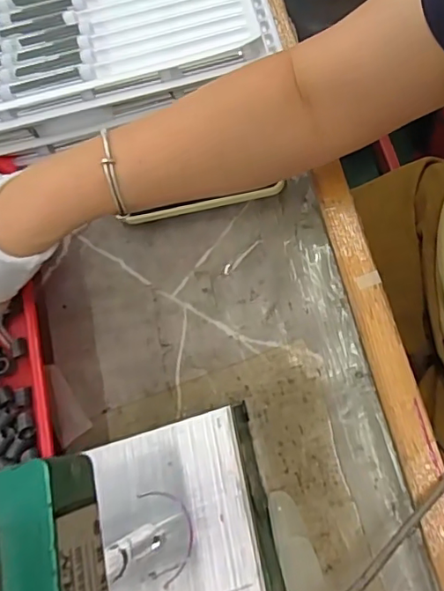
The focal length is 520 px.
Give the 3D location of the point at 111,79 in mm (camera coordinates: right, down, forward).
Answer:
(-90, -177, 413)

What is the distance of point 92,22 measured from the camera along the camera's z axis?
435 mm

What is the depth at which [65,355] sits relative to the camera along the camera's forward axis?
0.476 metres

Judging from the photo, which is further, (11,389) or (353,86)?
(11,389)

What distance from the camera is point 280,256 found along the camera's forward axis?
448mm

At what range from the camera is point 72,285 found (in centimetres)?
49.0

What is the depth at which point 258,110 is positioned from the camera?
1.084ft

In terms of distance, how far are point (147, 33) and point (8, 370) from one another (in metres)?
0.294

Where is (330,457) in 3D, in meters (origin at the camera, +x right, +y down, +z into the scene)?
(0.083, 0.111, 0.411)

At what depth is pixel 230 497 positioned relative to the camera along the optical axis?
37.8 cm

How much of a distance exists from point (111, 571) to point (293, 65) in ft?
0.999

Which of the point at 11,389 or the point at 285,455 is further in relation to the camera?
the point at 11,389

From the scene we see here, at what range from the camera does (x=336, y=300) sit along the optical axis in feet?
1.407

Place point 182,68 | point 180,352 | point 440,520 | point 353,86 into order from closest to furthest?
point 353,86
point 440,520
point 182,68
point 180,352

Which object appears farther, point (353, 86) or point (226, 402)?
point (226, 402)

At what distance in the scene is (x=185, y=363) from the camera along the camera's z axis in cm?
45.1

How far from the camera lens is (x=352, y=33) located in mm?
284

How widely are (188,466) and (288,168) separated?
208 millimetres

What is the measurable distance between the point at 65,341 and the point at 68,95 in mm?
201

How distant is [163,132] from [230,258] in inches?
5.88

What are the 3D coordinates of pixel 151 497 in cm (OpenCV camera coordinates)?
(-3.9, 12.0, 39.0)

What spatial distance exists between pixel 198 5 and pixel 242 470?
14.42 inches

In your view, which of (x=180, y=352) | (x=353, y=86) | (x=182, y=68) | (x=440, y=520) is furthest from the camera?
(x=180, y=352)
